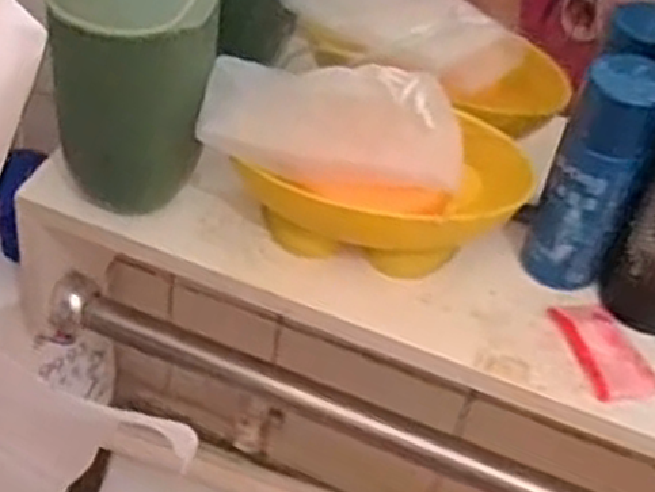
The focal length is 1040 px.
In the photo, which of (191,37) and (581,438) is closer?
(191,37)

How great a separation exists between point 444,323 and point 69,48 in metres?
0.182

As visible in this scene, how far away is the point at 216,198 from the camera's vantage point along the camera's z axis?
46.1cm

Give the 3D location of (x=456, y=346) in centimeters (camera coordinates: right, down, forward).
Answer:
(4.9, 3.9, 41.6)

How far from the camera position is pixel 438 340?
417mm

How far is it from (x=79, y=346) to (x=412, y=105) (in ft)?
0.912

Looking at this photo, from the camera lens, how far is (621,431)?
1.338ft

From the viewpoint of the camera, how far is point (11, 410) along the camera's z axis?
1.025 feet

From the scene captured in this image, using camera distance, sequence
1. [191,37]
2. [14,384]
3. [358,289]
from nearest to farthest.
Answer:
1. [14,384]
2. [191,37]
3. [358,289]

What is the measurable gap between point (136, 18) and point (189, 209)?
0.354 ft

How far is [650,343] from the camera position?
0.433 m

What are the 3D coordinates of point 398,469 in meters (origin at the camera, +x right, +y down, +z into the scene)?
(0.042, 0.137, 0.649)

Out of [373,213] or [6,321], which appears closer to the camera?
[373,213]

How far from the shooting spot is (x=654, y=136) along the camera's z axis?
0.394 metres

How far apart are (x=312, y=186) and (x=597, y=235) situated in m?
0.113

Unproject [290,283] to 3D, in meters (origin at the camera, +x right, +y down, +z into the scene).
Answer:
(-0.016, 0.016, 0.434)

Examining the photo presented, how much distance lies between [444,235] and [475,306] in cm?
3.9

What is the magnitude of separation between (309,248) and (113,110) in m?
0.104

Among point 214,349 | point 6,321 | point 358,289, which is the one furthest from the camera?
point 214,349

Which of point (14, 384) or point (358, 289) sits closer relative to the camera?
point (14, 384)

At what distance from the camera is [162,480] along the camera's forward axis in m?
0.682

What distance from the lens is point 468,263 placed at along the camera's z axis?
1.483 ft

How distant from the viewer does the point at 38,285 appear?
1.586 ft
